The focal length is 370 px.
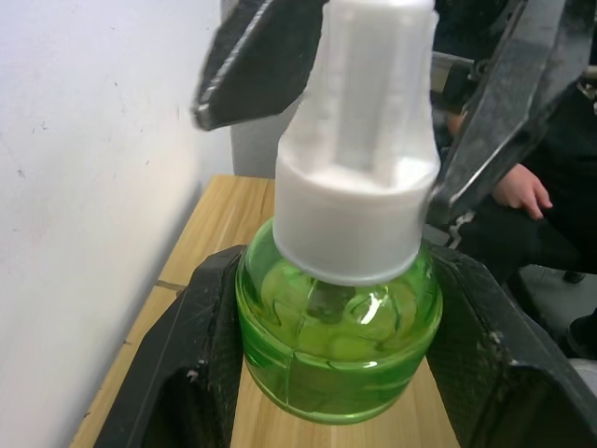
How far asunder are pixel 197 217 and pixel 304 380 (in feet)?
1.555

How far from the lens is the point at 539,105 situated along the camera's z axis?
6.1 cm

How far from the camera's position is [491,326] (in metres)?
0.060

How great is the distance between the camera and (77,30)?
279 mm

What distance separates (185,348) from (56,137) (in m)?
0.275

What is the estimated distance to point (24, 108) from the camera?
239 millimetres

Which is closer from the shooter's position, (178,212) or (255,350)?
(255,350)

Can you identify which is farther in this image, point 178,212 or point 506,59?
point 178,212

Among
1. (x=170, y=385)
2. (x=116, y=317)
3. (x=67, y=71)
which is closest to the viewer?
(x=170, y=385)

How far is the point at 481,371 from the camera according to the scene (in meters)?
0.061

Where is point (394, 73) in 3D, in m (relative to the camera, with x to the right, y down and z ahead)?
(0.014, -0.021, 0.052)

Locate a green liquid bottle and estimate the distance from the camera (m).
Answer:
(340, 344), 0.064 m

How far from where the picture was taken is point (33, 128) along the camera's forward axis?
9.75 inches

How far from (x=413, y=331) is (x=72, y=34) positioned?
12.71 inches

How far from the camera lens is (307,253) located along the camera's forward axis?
0.060 m

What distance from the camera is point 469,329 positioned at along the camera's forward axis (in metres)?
0.064

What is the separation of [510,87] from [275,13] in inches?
1.81

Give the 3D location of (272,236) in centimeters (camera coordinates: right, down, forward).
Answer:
(-0.4, 0.3, 6.9)
